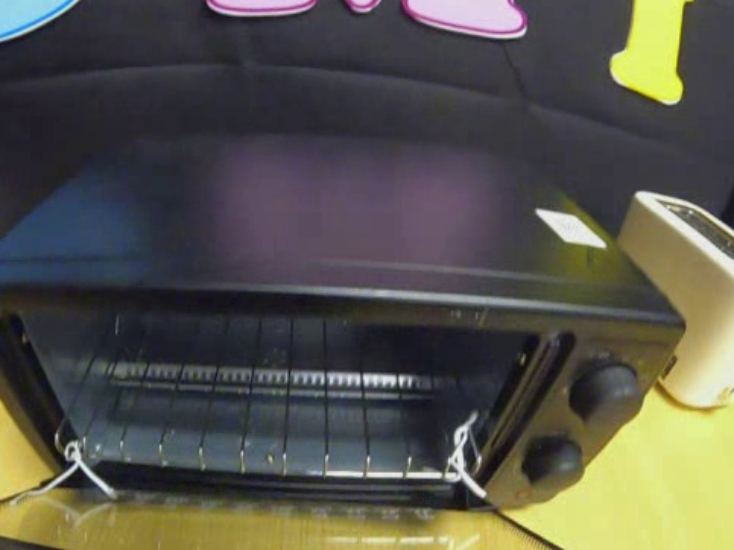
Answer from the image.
[request] Say the depth of point (260,108). Answer in centimetres.
[reply] 52.4
[request] Which of these is closer to the viewer: point (494,239) or point (605,67)?
[reply] point (494,239)
[request] Which sits closer to the camera, point (502,90) or point (190,491), in this frame?
[reply] point (190,491)
[request] Does point (360,69) sit beyond the 20 cm mark from the camera? True or false?
[reply] true
[request] Estimate how far point (502,90) lies from point (237,104) in the physical scene. Answer in centimetres.
[reply] 31.5
[request] Say the depth of point (237,104). Answer in centimetres.
[reply] 51.6
